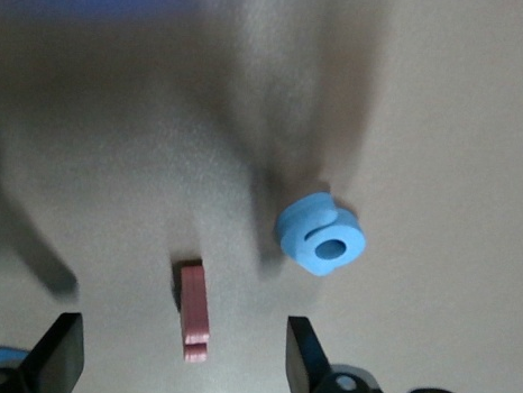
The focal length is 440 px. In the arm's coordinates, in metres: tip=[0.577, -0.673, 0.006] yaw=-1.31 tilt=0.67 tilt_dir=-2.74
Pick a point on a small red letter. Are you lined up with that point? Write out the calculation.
Small red letter: at (193, 310)
Going straight down, the gripper lands at: (182, 311)
Gap right in the picture ≈ 0.004 m
Gap up in the picture ≈ 0.025 m
Picture right, in the arm's axes = (cos(yaw), sin(yaw)) = (cos(-1.31), sin(-1.31)) = (0.258, -0.966)
Picture up, in the arm's axes = (-sin(yaw), cos(yaw)) = (0.966, 0.258)
Move = gap right · picture right + gap up · picture up = 0.004 · (0.258, -0.966) + 0.025 · (0.966, 0.258) = (0.025, 0.003) m
Target = tip + move = (0.577, -0.673) + (0.025, 0.003) = (0.602, -0.670) m
Distance to move = √(0.025² + 0.003²) = 0.025 m
Lined up (within 0.02 m)? 0.025 ≥ 0.02, so no
